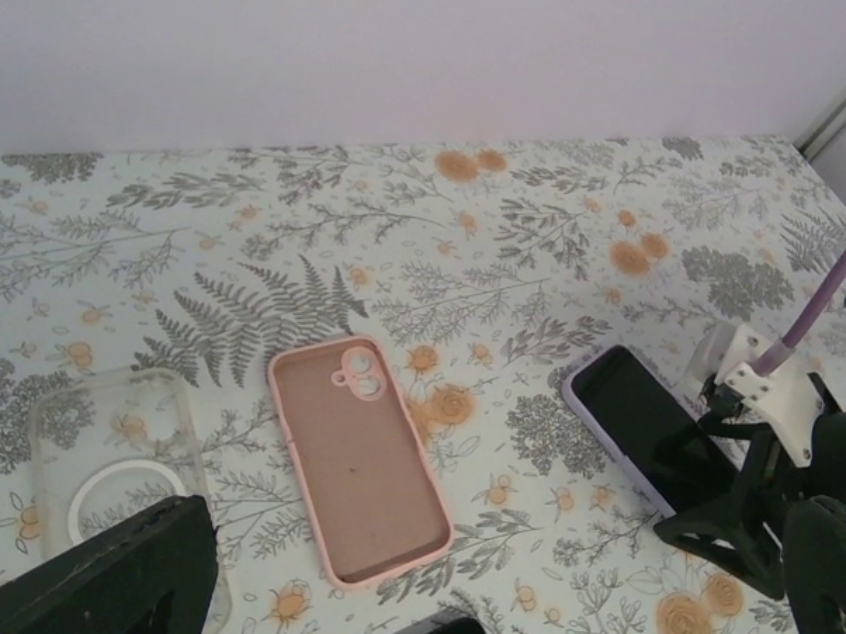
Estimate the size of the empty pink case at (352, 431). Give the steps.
Physical size ≈ 15.2 cm
Endpoints: (326, 342), (396, 575)
Size in the image = √((396 - 326)² + (575 - 342)²) = 243 px
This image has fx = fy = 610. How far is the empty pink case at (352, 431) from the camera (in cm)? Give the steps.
Distance from the camera = focal length × physical size / size in the image = 610 × 15.2 / 243 = 38.2 cm
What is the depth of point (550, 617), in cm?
35.7
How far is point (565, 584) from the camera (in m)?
0.37
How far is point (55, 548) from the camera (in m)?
0.30
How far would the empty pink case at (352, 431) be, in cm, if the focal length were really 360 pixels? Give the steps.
Distance from the camera = focal length × physical size / size in the image = 360 × 15.2 / 243 = 22.5 cm
